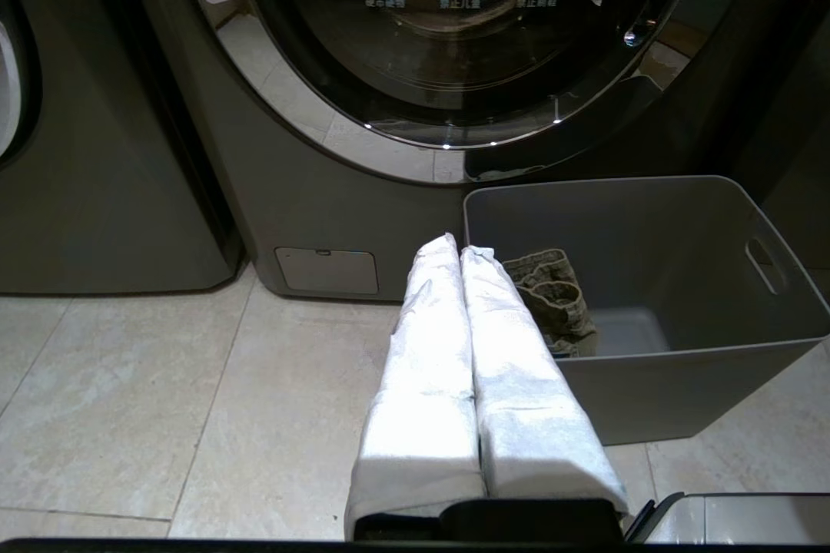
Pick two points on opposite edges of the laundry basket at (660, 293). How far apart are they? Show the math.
Real span ≈ 32.8 cm
Edge pixels: (585, 181), (736, 404)
Span in the image = √((736 − 585)² + (404 − 181)²) = 269 px
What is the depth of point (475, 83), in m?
0.562
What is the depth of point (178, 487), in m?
0.690
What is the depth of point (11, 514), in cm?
67.3
